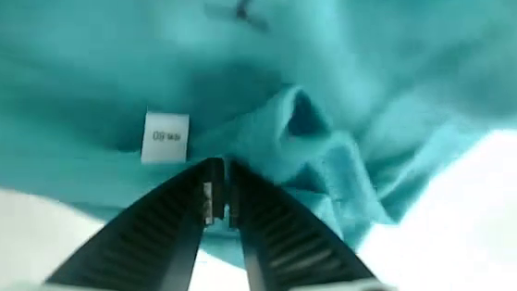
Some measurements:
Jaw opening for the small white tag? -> Just about 1.5 centimeters.
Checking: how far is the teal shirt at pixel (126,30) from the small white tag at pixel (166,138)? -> They're about 3.7 centimeters apart.
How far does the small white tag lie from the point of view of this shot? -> Somewhere near 14.0 centimeters.
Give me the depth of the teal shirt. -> It's roughly 13.1 centimeters from the lens.
